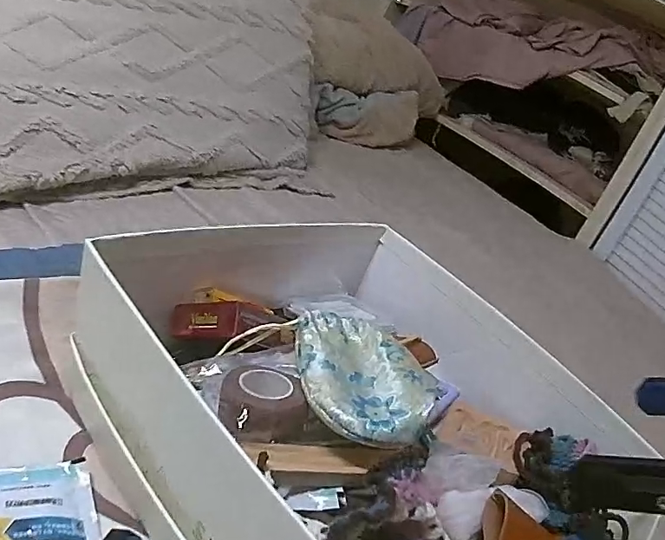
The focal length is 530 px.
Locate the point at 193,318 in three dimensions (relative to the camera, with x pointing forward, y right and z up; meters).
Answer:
(0.336, -0.089, -0.029)

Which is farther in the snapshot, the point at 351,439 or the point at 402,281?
the point at 402,281

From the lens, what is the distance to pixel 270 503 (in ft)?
0.559

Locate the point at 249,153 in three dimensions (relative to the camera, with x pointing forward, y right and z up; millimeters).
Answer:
(738, -116, 167)

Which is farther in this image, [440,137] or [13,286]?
[440,137]

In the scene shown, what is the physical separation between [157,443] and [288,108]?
0.649 metres

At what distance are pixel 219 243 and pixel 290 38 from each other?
55.9 centimetres

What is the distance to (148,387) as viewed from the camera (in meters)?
0.228

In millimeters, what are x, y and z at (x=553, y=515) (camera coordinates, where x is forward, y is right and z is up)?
(274, 134, -142)

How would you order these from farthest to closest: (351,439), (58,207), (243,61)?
(243,61)
(58,207)
(351,439)

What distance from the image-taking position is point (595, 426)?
1.084 feet

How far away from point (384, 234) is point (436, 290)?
0.227 feet

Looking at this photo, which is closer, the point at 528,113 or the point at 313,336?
the point at 313,336

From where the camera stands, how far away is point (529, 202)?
1202mm

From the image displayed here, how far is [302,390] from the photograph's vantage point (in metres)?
0.277

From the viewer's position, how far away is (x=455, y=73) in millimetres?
1251

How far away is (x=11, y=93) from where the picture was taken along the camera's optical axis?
498mm

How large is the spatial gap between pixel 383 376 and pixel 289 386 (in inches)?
2.14

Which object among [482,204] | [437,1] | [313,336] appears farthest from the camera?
[437,1]

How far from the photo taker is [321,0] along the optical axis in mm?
1186

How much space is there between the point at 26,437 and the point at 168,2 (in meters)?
0.592

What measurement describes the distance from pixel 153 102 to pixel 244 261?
37.0 centimetres

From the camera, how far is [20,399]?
0.941ft
